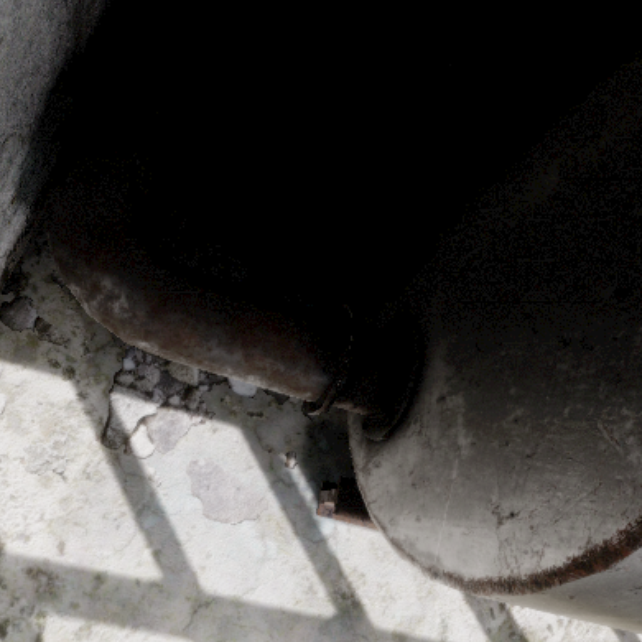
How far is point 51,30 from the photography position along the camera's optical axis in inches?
117

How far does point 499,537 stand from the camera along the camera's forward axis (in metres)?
2.26

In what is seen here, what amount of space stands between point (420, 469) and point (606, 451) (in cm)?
121

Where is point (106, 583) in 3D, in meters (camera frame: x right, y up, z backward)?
(-1.40, -1.68, -3.47)

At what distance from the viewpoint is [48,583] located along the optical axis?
3.35 metres

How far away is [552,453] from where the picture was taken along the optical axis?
2.12 m

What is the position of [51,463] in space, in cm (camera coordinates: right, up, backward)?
(-183, -95, -356)

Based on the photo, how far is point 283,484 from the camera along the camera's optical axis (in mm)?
4118

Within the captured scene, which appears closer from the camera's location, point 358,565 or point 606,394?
point 606,394

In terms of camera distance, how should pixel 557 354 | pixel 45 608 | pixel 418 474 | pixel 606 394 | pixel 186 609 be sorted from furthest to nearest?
pixel 186 609
pixel 45 608
pixel 418 474
pixel 557 354
pixel 606 394

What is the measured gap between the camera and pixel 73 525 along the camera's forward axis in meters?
3.50

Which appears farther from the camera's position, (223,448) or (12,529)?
(223,448)

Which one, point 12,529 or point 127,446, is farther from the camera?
point 127,446

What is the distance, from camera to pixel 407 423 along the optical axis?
3.25 meters

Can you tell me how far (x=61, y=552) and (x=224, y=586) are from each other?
1.10 m

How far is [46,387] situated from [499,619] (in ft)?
12.8

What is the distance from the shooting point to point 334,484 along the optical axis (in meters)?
4.24

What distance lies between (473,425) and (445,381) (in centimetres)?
40

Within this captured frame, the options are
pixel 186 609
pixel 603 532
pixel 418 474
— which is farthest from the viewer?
pixel 186 609

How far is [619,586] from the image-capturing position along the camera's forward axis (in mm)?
1916

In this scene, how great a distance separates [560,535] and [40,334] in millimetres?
3488

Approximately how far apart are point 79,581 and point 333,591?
1.75 metres

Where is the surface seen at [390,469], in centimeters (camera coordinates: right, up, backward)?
(41, -88, -327)
